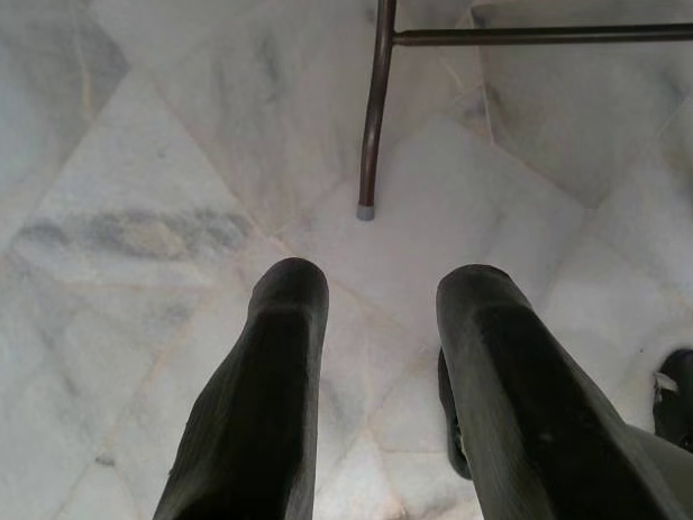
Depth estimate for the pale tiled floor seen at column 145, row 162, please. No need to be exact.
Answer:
Approximately 70 cm
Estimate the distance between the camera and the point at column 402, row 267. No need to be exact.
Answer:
Approximately 64 cm
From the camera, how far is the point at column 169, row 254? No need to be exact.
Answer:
Approximately 68 cm
